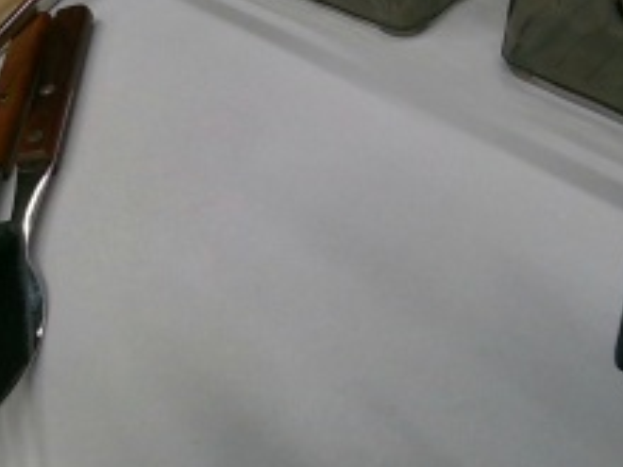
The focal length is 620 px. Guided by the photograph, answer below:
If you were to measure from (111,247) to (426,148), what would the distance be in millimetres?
102

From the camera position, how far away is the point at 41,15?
255 millimetres

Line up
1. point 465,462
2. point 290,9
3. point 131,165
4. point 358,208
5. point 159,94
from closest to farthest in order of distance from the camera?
point 465,462 < point 358,208 < point 131,165 < point 159,94 < point 290,9

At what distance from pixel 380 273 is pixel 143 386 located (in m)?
0.07

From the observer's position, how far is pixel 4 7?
0.27 metres

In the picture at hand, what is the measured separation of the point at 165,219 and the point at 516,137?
0.366 ft

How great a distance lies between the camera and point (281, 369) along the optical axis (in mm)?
155

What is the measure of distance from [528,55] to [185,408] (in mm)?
153

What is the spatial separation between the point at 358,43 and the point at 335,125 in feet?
0.15

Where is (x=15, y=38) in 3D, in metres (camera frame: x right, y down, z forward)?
(-0.128, -0.084, 0.251)

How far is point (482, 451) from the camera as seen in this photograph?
0.14 metres

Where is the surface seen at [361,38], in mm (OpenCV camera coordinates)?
(19, -75, 233)

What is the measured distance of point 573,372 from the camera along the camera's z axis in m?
0.15

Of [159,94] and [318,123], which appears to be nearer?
[318,123]

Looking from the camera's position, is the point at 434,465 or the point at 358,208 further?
the point at 358,208

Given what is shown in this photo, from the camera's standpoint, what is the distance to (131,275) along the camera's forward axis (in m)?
0.18

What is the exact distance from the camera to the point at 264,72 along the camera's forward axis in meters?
0.23

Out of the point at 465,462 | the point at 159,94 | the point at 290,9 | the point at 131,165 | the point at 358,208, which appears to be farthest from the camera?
the point at 290,9

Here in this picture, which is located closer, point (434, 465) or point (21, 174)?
point (434, 465)

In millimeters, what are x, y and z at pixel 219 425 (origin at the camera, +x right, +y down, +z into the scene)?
(-22, 46, 148)

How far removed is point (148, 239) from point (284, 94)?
7.4 cm

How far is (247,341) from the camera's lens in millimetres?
162

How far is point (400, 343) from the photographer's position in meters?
0.16
